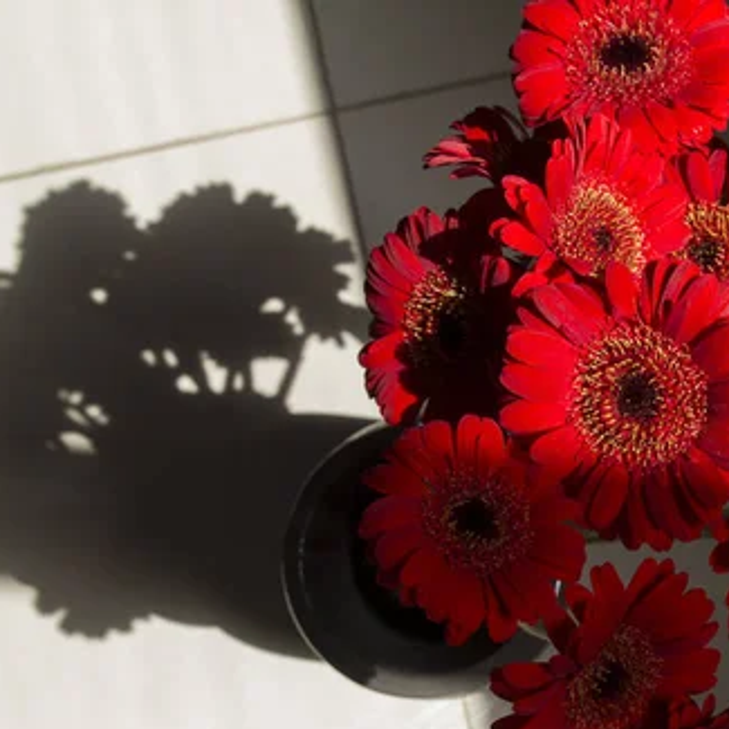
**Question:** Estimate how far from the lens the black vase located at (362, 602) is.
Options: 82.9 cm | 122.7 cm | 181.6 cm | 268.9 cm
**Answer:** 82.9 cm

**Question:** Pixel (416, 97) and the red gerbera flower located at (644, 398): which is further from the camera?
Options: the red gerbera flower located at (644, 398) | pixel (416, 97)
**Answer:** pixel (416, 97)

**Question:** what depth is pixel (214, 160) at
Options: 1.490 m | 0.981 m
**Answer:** 0.981 m

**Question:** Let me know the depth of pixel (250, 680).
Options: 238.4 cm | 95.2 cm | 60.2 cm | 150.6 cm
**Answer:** 95.2 cm

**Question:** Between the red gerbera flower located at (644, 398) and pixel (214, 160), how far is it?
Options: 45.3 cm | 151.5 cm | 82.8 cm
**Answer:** 45.3 cm

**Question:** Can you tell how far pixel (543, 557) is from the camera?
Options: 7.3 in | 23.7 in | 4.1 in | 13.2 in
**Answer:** 23.7 in

